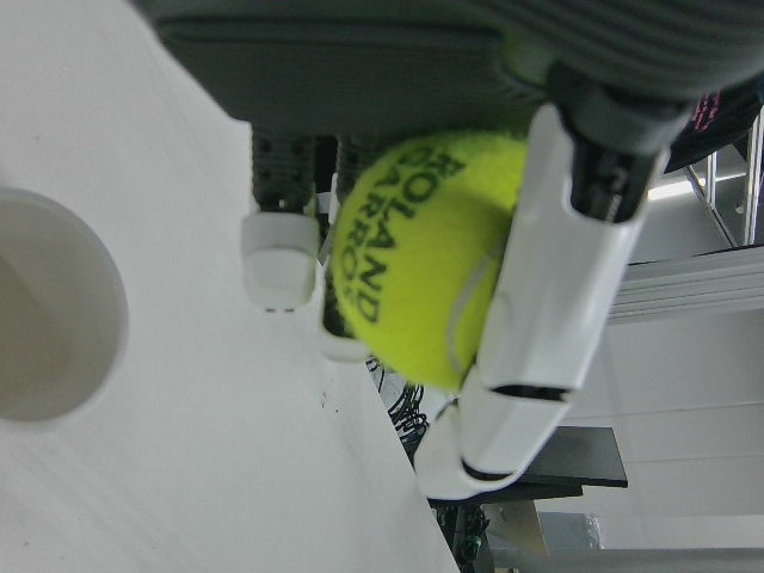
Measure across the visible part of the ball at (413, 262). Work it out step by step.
Physical span ≈ 4.7 cm
Opposite edges: (388, 365), (446, 134)
Apparent span = √((446 − 388)² + (365 − 134)²) = 238 px
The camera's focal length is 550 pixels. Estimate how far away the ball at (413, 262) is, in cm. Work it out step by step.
Distance from the camera = focal length × physical span / apparent span = 550 × 4.7 / 238 = 10.9 cm
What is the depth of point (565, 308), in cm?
8.5
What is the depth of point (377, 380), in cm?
88.8
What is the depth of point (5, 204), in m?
0.223
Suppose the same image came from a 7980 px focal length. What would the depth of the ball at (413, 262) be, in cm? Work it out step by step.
Distance from the camera = focal length × physical span / apparent span = 7980 × 4.7 / 238 = 157.6 cm
